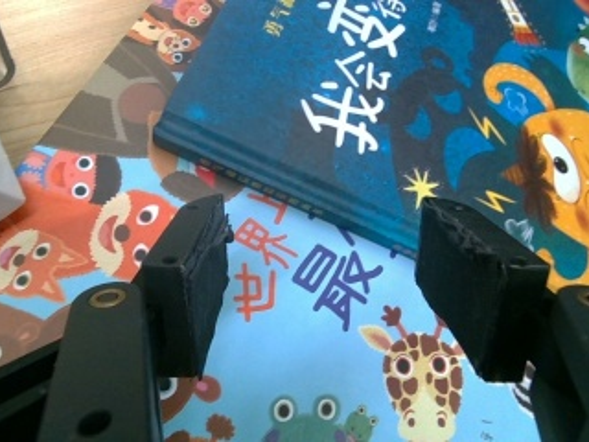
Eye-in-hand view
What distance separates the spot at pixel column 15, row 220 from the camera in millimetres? Estimated at 117 mm.
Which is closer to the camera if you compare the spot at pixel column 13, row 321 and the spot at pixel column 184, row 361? I'd say the spot at pixel column 184, row 361.
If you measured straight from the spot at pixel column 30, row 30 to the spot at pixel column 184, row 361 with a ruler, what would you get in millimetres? That's roughly 162 mm.
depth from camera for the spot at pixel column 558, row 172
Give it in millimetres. The depth is 189 mm.
